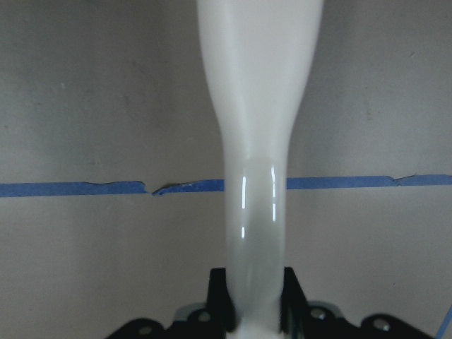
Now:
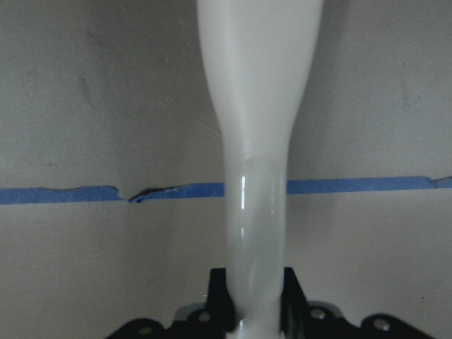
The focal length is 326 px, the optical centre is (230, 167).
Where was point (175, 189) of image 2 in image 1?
[190, 184]
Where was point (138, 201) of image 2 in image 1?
[160, 194]
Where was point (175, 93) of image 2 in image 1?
[194, 108]
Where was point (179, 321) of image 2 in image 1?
on the gripper
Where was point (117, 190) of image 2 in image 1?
[144, 184]
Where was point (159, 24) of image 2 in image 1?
[185, 57]
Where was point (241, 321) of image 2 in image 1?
moved
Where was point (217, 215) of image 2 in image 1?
[223, 207]
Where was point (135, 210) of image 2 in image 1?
[157, 202]
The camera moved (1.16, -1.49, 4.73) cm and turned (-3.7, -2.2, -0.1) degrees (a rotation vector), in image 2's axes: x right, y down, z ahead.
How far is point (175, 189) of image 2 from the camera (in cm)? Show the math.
Same point in image 1: (190, 184)
Lens distortion: small
Corrected for the turn = (190, 184) rotated by (3.7, 2.2, 0.1) degrees = (203, 163)
Shift in x = 203 - 175 = 28 px
Pixels from centre = 203 - 230 = -27 px
Depth = (focal length · move right - pixels from centre · move ahead) / shift = (326 · 1.16 - (-27) · 4.73) / 28 = (378.16 - (-127.71)) / 28 = 505.87 / 28 = 18.1 cm
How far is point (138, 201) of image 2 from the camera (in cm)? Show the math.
Same point in image 1: (160, 194)
Lens distortion: small
Corrected for the turn = (160, 194) rotated by (3.7, 2.2, 0.1) degrees = (173, 173)
Shift in x = 173 - 138 = 35 px
Pixels from centre = 173 - 230 = -57 px
Depth = (focal length · move right - pixels from centre · move ahead) / shift = (326 · 1.16 - (-57) · 4.73) / 35 = (378.16 - (-269.61)) / 35 = 647.77 / 35 = 18.5 cm
